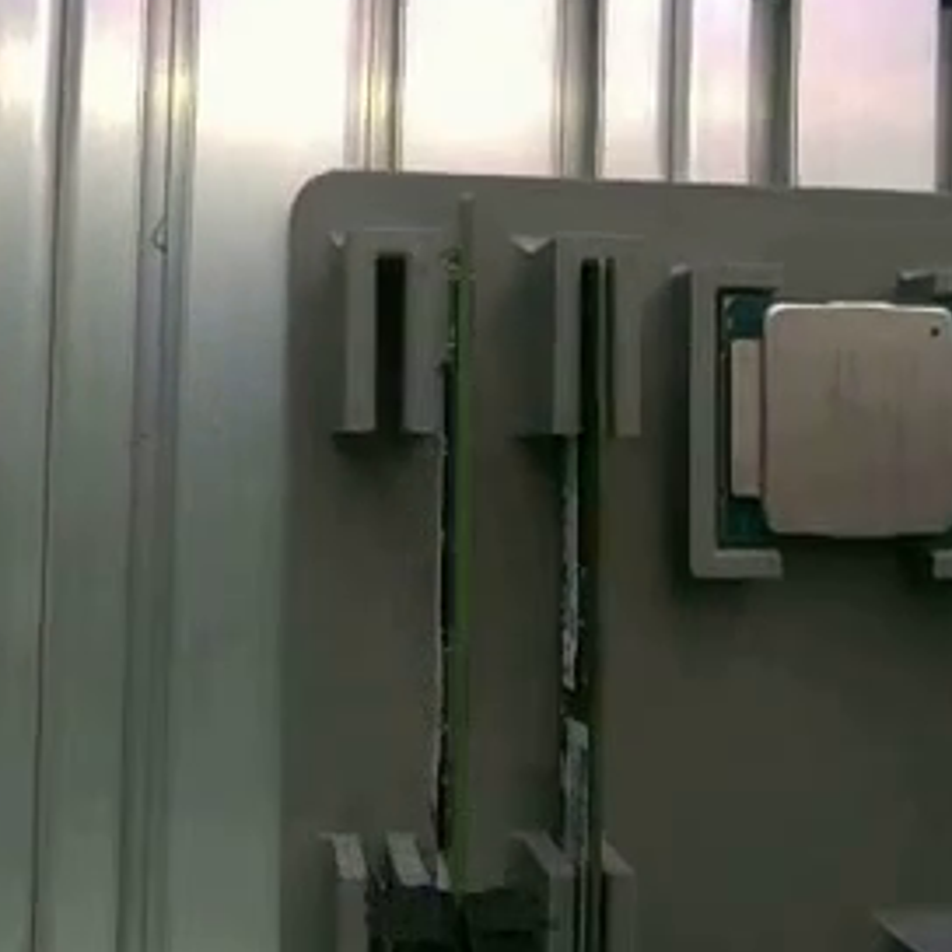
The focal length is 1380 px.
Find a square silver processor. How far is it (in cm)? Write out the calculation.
Position in the image: (862, 379)
Endpoints: (864, 306), (864, 537)
Size in the image = 537 - 306 = 231 px
Actual size ~ 4.3 cm
Depth = focal length * actual size / size in the image = 1380 * 4.3 / 231 = 25.7 cm
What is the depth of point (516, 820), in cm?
25.6
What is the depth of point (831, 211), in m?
0.270
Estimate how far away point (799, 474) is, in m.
0.253
